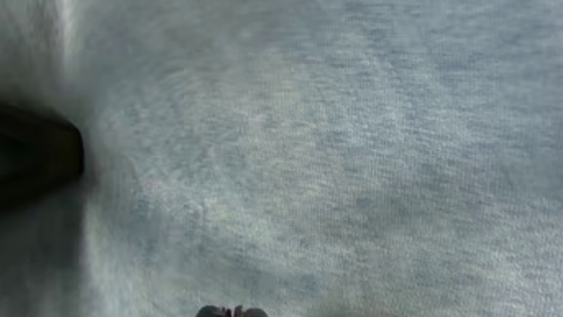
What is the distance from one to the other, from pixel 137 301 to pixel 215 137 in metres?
0.07

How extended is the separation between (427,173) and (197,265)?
0.08 meters

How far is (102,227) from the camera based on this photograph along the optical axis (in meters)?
0.19

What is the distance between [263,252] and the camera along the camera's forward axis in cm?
15.8

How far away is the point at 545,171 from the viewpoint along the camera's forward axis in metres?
0.12

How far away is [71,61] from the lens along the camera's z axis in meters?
0.19

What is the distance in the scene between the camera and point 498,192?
129mm

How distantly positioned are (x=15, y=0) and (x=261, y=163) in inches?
4.62

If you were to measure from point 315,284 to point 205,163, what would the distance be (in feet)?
0.16

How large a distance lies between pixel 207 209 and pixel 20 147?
0.223ft

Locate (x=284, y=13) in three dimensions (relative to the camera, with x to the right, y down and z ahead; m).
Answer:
(0.001, -0.040, 0.148)

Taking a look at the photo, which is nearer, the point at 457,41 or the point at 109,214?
the point at 457,41

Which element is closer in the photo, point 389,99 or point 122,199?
point 389,99

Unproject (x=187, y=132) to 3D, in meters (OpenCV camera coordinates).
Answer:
(-0.029, -0.008, 0.165)

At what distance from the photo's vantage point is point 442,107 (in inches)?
5.17

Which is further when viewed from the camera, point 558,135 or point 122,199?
point 122,199

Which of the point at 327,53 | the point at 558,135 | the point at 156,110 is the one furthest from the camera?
the point at 156,110

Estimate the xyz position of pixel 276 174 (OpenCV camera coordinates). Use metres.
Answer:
(-0.002, 0.005, 0.153)

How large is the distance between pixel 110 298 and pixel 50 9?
0.11m

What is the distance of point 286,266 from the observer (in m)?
0.15

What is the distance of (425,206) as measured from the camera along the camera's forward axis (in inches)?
5.35

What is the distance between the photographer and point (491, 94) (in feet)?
0.41

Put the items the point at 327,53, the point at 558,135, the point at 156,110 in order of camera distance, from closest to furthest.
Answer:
the point at 558,135 < the point at 327,53 < the point at 156,110
